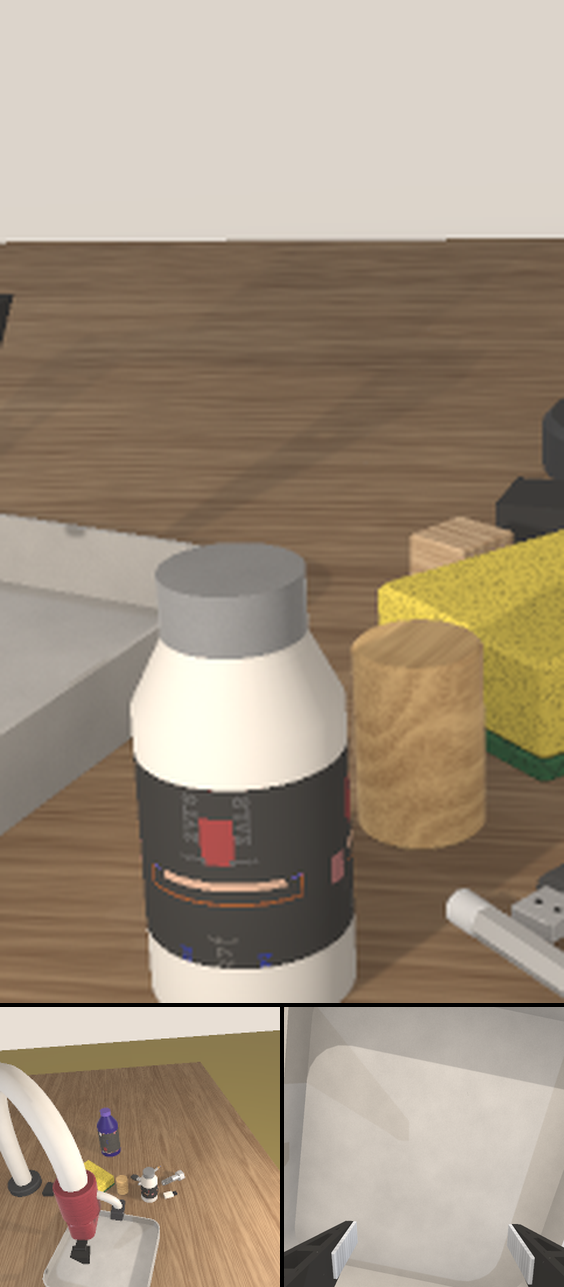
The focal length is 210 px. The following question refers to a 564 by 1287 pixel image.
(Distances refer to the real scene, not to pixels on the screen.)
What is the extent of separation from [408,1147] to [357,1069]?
0.210 feet

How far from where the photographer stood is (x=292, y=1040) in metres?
0.124

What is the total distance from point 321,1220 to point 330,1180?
3.5cm

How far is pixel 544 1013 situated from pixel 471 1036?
44mm

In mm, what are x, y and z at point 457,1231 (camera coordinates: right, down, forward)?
(26, 66, 163)

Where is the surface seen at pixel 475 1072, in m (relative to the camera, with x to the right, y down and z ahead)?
(0.034, -0.050, 0.140)

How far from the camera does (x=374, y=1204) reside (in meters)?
0.162

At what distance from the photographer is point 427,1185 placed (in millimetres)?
157

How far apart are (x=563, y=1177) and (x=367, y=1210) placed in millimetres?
145

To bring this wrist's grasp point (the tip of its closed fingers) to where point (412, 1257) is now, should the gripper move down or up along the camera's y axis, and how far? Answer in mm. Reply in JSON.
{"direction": "down", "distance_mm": 45}

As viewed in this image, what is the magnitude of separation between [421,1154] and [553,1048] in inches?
4.36

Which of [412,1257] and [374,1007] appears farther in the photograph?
[412,1257]

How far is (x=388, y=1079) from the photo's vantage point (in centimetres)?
14.3

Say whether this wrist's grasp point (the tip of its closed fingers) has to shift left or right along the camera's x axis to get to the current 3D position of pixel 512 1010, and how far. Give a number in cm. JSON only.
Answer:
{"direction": "right", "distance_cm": 5.2}

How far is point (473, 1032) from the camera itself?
0.443 feet

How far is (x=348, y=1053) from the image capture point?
0.141 meters

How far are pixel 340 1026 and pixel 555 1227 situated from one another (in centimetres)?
19.9

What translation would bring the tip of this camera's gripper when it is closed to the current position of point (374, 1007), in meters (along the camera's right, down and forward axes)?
(-0.036, -0.133, 0.026)

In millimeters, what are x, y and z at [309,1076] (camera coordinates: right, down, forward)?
(-78, -48, 145)

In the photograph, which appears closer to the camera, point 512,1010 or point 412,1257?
point 512,1010

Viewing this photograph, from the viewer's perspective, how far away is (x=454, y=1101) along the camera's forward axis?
0.144 m

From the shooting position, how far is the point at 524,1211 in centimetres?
15.8

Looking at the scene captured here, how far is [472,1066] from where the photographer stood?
13.9cm
